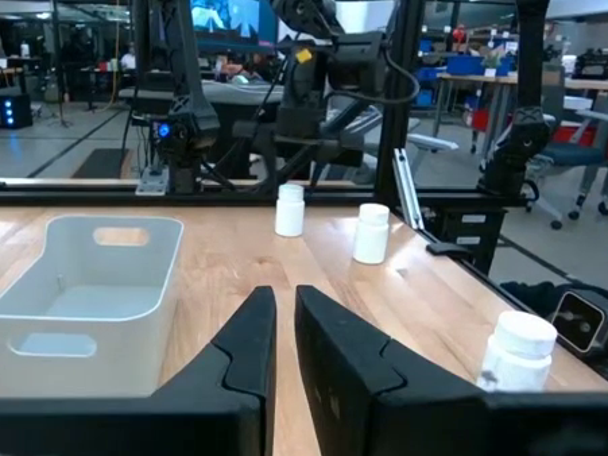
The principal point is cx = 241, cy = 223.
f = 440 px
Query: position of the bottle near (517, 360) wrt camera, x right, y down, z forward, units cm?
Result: 18.5, 9.2, 29.0
